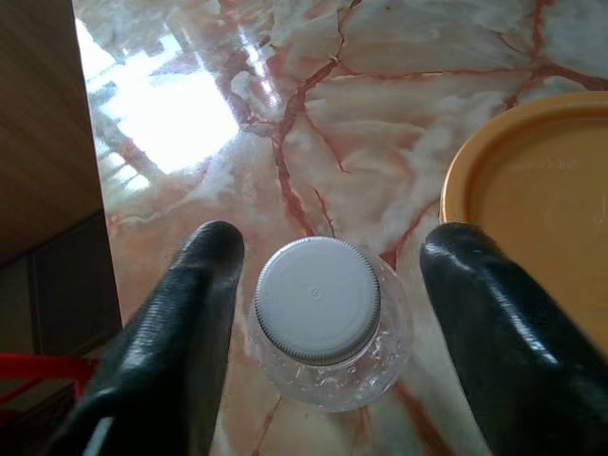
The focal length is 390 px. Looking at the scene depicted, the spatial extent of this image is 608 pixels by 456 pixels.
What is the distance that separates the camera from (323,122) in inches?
11.17

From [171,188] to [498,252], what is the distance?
0.819ft

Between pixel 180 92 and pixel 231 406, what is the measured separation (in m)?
0.269

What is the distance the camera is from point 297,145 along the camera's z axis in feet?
0.912

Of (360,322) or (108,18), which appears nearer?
(360,322)

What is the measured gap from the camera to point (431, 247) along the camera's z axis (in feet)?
0.331

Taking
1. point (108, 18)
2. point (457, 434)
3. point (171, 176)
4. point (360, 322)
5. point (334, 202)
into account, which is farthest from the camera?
point (108, 18)

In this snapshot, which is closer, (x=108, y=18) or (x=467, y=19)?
(x=467, y=19)

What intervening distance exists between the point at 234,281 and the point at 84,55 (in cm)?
44.0

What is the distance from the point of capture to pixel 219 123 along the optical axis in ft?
1.019

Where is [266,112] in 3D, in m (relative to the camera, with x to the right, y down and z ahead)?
(-0.033, -0.086, 0.303)

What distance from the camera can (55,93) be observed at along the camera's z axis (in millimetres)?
943

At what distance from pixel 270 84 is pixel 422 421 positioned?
26.6 cm

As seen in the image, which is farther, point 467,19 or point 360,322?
point 467,19

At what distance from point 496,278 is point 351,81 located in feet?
0.839

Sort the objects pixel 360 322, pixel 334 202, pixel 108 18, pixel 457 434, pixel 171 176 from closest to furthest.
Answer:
pixel 360 322 → pixel 457 434 → pixel 334 202 → pixel 171 176 → pixel 108 18

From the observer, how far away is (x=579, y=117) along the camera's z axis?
0.587ft

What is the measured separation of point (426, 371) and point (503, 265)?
0.407 ft

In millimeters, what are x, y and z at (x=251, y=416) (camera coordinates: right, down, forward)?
(-28, 98, 191)

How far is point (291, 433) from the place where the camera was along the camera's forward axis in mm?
183

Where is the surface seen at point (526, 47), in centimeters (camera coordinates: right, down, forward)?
(15.8, -12.5, 27.5)

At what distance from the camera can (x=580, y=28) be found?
0.272 m

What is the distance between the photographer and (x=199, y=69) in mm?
354
